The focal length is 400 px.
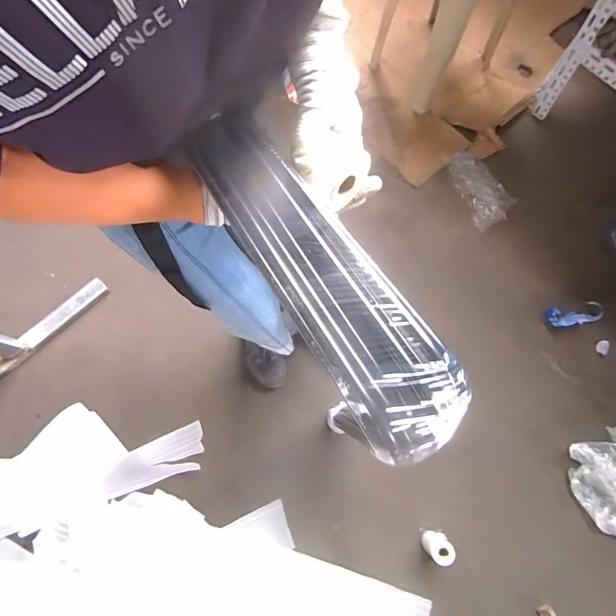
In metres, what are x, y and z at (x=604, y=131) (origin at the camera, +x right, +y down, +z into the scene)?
(0.898, -0.534, 1.202)

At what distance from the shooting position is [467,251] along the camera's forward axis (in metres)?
1.236

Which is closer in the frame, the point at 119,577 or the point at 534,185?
the point at 119,577

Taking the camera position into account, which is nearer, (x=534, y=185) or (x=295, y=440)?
(x=295, y=440)

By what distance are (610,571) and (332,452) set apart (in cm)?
72.0

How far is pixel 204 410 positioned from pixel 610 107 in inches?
58.33

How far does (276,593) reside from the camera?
0.982 meters

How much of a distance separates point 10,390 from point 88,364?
0.224 m

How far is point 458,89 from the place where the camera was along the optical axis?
1.396m

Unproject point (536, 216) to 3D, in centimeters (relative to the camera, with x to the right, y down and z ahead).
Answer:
(75.7, -30.2, 131.5)

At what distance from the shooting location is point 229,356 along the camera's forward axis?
1.093 meters

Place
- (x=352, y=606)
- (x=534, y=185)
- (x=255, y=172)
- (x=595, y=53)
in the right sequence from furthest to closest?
1. (x=534, y=185)
2. (x=595, y=53)
3. (x=352, y=606)
4. (x=255, y=172)

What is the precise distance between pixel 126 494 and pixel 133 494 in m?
0.018

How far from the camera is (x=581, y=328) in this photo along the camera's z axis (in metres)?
1.153

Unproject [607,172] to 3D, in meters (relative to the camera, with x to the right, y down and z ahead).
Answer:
(0.911, -0.411, 1.205)

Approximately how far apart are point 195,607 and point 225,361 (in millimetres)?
604

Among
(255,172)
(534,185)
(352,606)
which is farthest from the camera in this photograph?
(534,185)

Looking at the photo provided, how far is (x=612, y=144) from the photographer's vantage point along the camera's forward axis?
1189mm

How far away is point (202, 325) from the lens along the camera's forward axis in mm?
1092

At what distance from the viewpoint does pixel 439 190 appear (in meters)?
1.284

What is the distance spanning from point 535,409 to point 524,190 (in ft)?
2.406

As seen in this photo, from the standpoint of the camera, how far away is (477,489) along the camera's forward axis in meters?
1.033

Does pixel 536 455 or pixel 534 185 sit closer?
pixel 536 455
